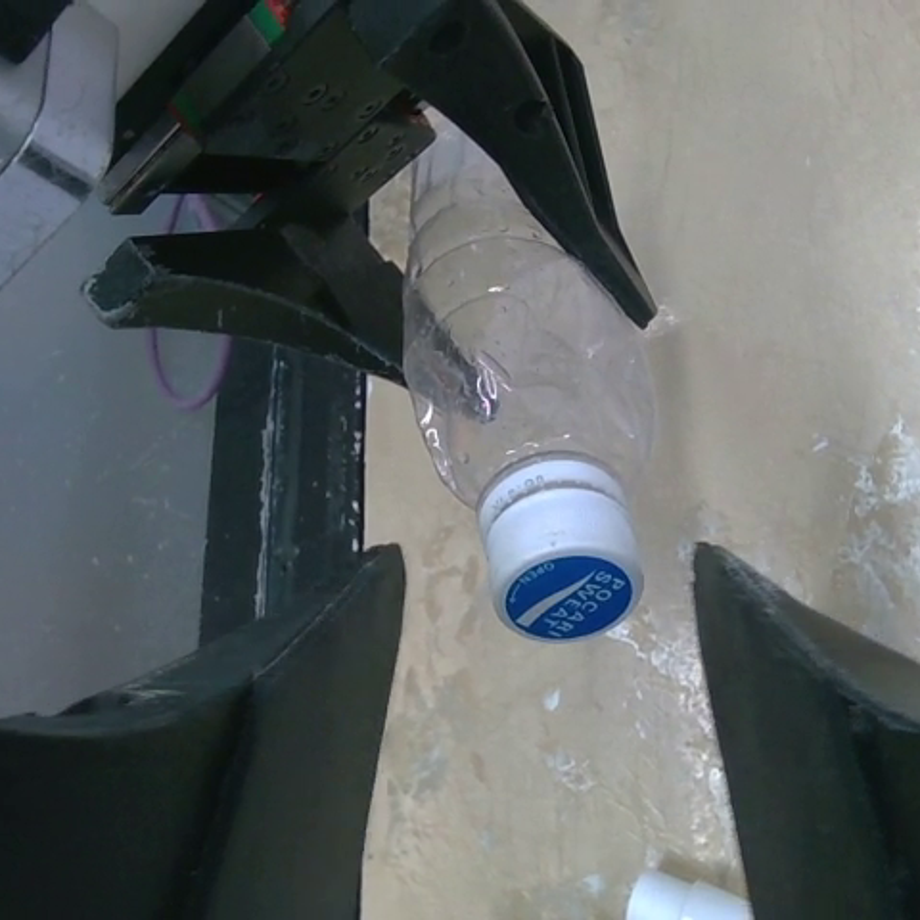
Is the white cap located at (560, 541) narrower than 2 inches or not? yes
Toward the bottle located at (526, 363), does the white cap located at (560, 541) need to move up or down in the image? up
